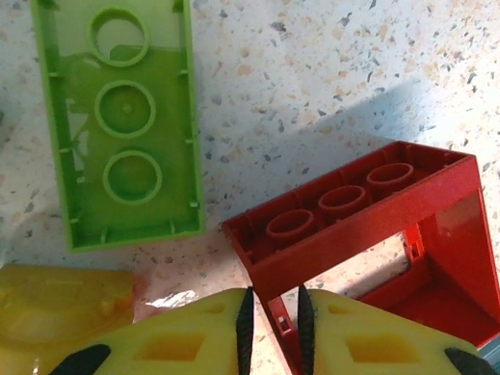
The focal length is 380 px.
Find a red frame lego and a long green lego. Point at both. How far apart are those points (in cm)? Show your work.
Red frame lego: at (422, 189), depth ≈ 9.0 cm
Long green lego: at (112, 14), depth ≈ 8.2 cm
Gap across the image ≈ 8.1 cm
Depth gap = 9.0 - 8.2 = 0.8 cm
Total distance = √(gap across the image² + depth gap²) = √(8.1² + 0.8²) = 8.1 cm
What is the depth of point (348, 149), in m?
0.118
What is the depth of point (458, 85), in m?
0.127
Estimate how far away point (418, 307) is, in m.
0.124
